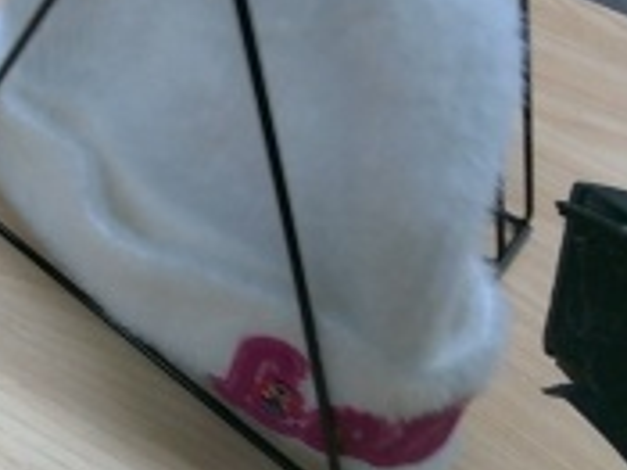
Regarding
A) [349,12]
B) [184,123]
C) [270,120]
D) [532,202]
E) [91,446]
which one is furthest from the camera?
[532,202]

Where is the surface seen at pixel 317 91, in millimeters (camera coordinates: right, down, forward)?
(0, -31, 170)

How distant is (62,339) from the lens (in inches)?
10.28

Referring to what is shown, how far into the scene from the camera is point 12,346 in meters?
0.254

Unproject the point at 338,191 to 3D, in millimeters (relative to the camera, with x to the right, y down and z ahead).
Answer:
(5, -10, 177)

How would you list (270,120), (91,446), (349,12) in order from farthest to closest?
(91,446)
(270,120)
(349,12)

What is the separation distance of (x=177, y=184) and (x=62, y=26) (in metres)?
0.057

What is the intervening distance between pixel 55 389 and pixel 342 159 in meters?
0.136

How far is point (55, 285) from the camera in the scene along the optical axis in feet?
0.894

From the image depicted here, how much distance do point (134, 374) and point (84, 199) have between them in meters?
0.068

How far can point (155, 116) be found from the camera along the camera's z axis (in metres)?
0.211

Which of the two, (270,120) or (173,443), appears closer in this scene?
(270,120)

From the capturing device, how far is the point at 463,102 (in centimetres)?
15.2

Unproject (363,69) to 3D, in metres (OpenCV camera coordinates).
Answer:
(0.009, -0.032, 0.155)

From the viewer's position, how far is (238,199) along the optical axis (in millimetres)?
207

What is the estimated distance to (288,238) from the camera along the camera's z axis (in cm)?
19.0

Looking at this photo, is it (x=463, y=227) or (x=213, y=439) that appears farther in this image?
(x=213, y=439)

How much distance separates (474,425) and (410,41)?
17.7 centimetres

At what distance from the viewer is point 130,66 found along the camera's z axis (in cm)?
20.9

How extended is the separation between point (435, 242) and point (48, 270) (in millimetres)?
159

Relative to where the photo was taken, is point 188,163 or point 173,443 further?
point 173,443

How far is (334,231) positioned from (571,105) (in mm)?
277

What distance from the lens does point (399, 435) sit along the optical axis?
0.232 meters
